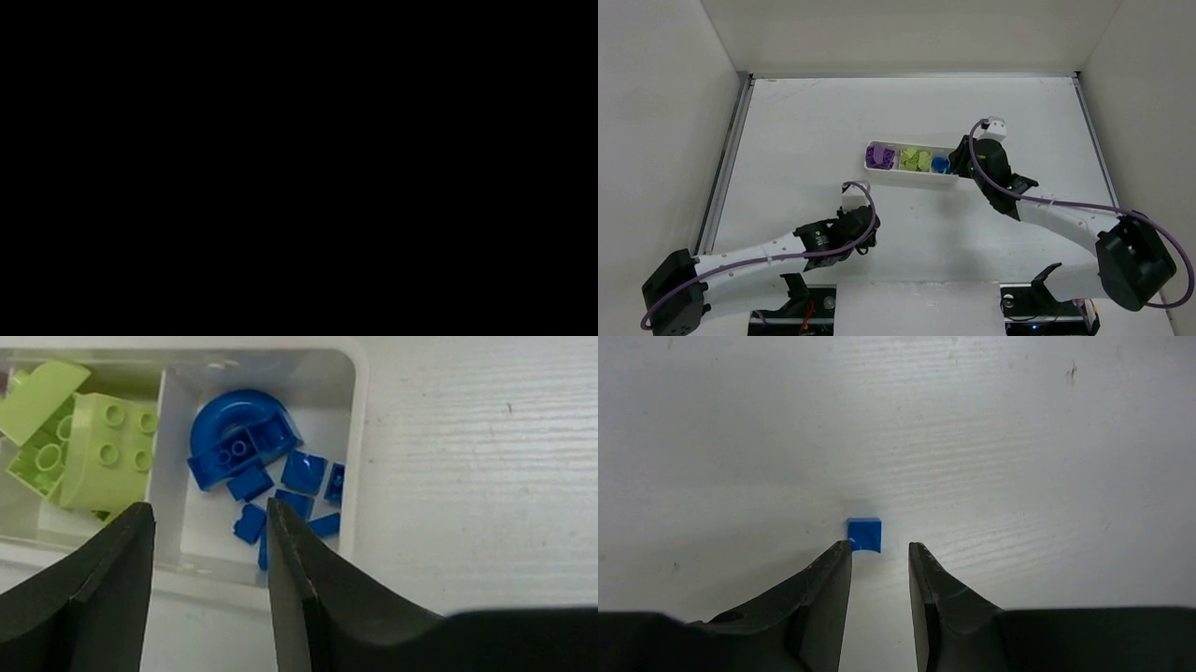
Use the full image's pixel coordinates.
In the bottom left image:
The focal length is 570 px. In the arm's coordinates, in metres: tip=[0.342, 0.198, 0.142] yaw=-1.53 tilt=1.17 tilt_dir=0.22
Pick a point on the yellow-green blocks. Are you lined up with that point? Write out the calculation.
Yellow-green blocks: at (90, 452)
Where the gripper would land if lowered vertically: (318, 544)
Error right in the image: about -0.074 m
Error up in the image: about 0.034 m
Image right, in the arm's axes = (cos(yaw), sin(yaw)) = (cos(-1.53), sin(-1.53)) = (0.041, -0.999)
Image up, in the arm's axes = (-sin(yaw), cos(yaw)) = (0.999, 0.041)
Move = error right * image right + error up * image up = -0.074 * (0.041, -0.999) + 0.034 * (0.999, 0.041) = (0.031, 0.075) m
Goal = tip + move = (0.342, 0.198) + (0.031, 0.075) = (0.373, 0.273) m
Distance to move = sqrt(0.031^2 + 0.075^2) = 0.081 m
Lined up (within 0.02 m)? 0.081 >= 0.02, so no
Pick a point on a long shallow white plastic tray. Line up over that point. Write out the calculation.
Long shallow white plastic tray: at (356, 398)
Where the gripper would land if lowered vertically: (318, 544)
Error right in the image: about 0.032 m
Error up in the image: about 0.043 m
Image right, in the arm's axes = (cos(yaw), sin(yaw)) = (cos(-1.53), sin(-1.53)) = (0.041, -0.999)
Image up, in the arm's axes = (-sin(yaw), cos(yaw)) = (0.999, 0.041)
Move = error right * image right + error up * image up = 0.032 * (0.041, -0.999) + 0.043 * (0.999, 0.041) = (0.044, -0.030) m
Goal = tip + move = (0.342, 0.198) + (0.044, -0.030) = (0.386, 0.168) m
Distance to move = sqrt(0.044^2 + (-0.030)^2) = 0.053 m
Lined up to begin with (within 0.02 m)? 0.053 >= 0.02, so no
